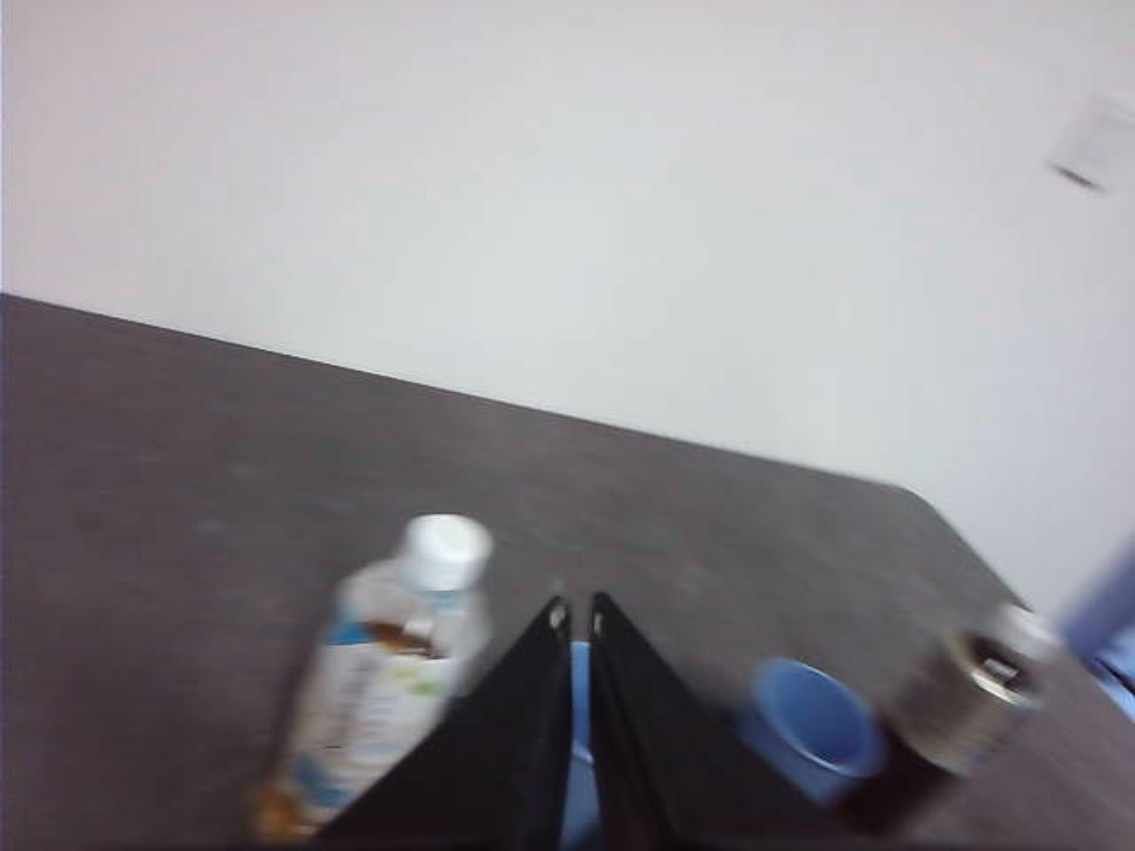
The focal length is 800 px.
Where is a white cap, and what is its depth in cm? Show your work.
Pixel: (444, 554)
Opposite edges: (445, 515), (445, 589)
Size in pixels = 589 − 515 = 74 px
Actual size ≈ 3.2 cm
Distance = focal length × actual size / size in pixels = 800 × 3.2 / 74 = 34.6 cm
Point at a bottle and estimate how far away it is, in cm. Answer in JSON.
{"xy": [976, 690], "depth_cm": 49.9}
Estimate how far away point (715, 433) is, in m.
1.057
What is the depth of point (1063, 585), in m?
1.640
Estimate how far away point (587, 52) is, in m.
0.721
